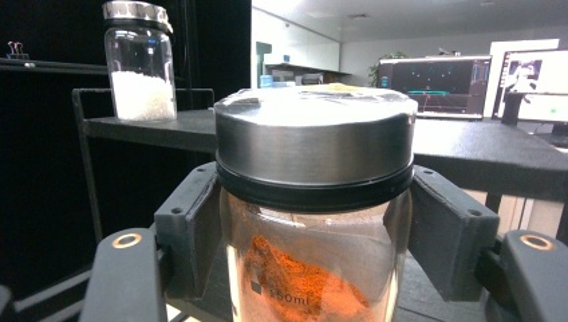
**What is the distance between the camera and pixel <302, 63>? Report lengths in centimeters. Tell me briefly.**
Pixel <302, 63> appears at a camera distance of 540.8 centimetres.

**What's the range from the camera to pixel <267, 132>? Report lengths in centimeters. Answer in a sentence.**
Relative to the camera, pixel <267, 132> sits at a depth of 6.5 centimetres.

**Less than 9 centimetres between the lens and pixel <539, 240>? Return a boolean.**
true

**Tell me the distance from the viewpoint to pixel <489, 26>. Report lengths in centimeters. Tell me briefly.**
The range from the camera to pixel <489, 26> is 460.9 centimetres.

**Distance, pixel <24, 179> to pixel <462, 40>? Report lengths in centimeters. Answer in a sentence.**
The segment joining pixel <24, 179> and pixel <462, 40> has a length of 597.8 centimetres.

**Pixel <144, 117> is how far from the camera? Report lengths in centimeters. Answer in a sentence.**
The distance between the camera and pixel <144, 117> comes out to 26.4 centimetres.

